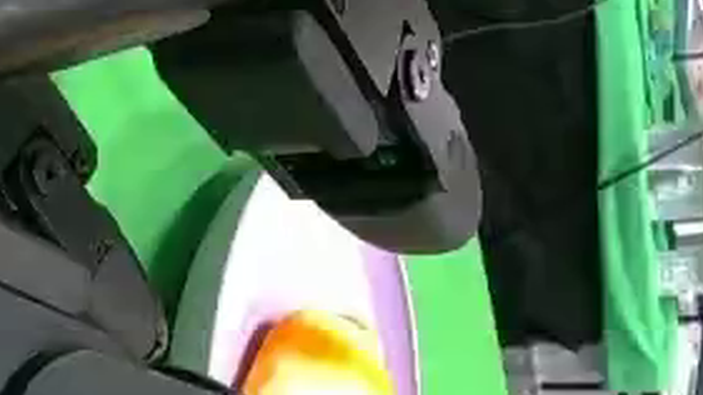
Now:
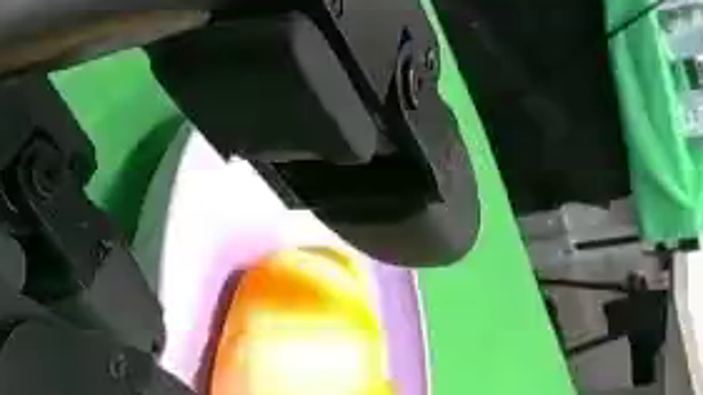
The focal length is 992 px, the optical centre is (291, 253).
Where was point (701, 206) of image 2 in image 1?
[665, 364]
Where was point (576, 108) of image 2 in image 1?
[559, 252]
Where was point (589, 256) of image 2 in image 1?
out of view
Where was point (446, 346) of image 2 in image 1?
out of view
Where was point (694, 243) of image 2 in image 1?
out of view
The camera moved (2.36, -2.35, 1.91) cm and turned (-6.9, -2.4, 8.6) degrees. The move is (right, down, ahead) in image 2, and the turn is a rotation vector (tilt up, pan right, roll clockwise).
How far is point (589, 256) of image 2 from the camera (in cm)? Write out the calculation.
In image 1: out of view, so can't triangulate
Depth by eye: about 111.6 cm
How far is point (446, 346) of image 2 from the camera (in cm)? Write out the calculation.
In image 1: out of view, so can't triangulate
Depth by eye: about 51.3 cm
